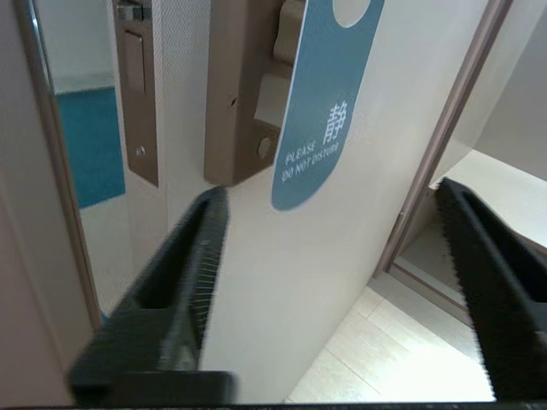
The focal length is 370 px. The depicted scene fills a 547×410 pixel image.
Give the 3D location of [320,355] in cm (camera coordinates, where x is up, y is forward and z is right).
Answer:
(-43.5, 107.4, 13.9)

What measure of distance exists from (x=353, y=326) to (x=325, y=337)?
157 millimetres

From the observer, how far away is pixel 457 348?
3.918 feet

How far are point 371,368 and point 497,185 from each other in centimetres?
73.7

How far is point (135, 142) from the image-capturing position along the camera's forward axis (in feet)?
0.796

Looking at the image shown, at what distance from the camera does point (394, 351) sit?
1134 mm

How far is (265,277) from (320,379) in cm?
67.7

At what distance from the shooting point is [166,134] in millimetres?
233

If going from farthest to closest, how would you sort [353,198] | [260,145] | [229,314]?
1. [353,198]
2. [229,314]
3. [260,145]

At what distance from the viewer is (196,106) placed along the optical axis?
0.238m

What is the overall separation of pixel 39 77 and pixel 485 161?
4.640 feet

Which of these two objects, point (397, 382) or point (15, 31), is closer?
point (15, 31)

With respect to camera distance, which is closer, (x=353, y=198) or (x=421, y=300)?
(x=353, y=198)

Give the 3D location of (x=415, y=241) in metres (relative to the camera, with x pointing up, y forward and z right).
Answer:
(-0.140, 1.424, 0.556)

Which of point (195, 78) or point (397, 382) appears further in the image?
point (397, 382)

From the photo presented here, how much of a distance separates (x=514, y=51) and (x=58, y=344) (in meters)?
1.327

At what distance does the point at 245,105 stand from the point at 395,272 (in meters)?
1.253

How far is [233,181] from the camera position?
0.882ft

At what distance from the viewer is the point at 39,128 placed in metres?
0.284

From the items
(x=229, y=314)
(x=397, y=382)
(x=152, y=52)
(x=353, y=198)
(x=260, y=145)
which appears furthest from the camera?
(x=397, y=382)

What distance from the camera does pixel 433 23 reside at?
566 mm

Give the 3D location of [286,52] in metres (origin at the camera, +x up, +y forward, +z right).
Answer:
(0.092, 0.225, 0.008)

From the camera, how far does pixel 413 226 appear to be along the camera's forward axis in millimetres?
1272
